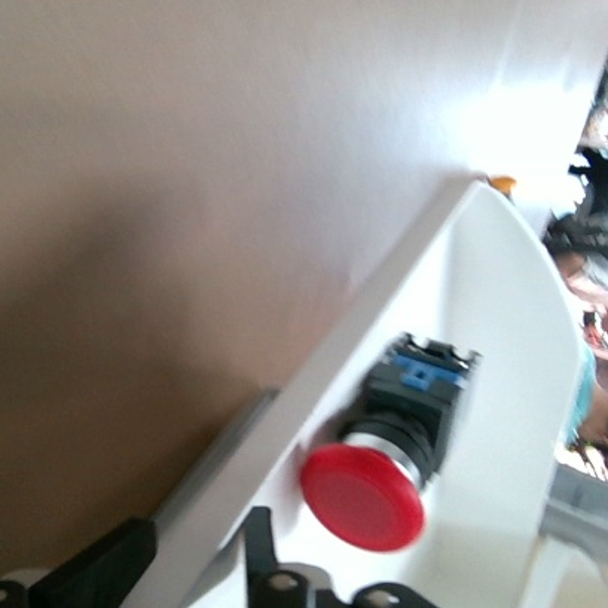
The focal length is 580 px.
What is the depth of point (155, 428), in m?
0.354
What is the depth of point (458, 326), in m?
0.297
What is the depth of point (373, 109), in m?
0.445
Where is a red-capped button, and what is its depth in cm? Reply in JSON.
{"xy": [356, 491], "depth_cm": 18.2}
